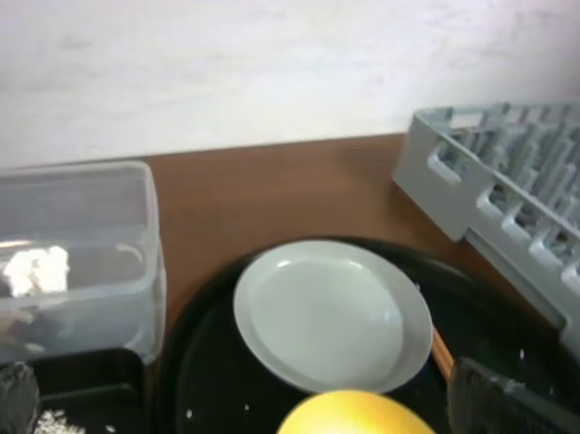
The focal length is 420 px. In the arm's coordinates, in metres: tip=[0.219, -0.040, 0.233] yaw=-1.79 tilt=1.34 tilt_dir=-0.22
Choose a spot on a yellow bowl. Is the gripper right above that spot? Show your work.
Yellow bowl: at (350, 428)
Going straight down, the gripper lands: below the image
Error right in the image ≈ 0.084 m
Error up in the image ≈ 0.096 m
Image right, in the arm's axes = (cos(yaw), sin(yaw)) = (cos(-1.79), sin(-1.79)) = (-0.217, -0.976)
Image up, in the arm's axes = (-sin(yaw), cos(yaw)) = (0.976, -0.217)
Move = error right × image right + error up × image up = 0.084 × (-0.217, -0.976) + 0.096 × (0.976, -0.217) = (0.075, -0.103) m
New position = tip + move = (0.219, -0.040) + (0.075, -0.103) = (0.294, -0.143) m
Length of the move = √(0.075² + (-0.103)²) = 0.127 m
Lined up (within 0.02 m)? 0.127 ≥ 0.02, so no
